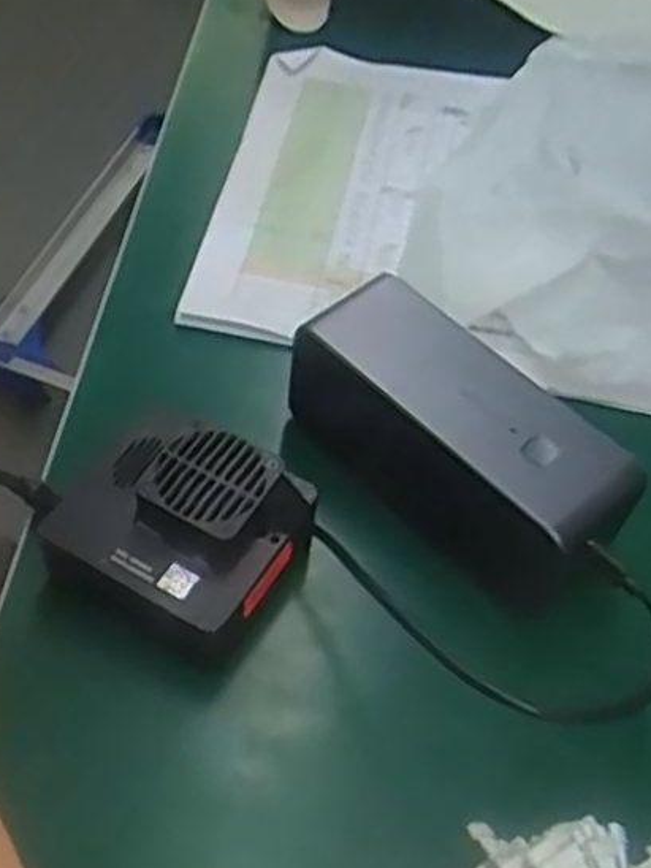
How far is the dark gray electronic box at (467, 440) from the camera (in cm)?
36.2
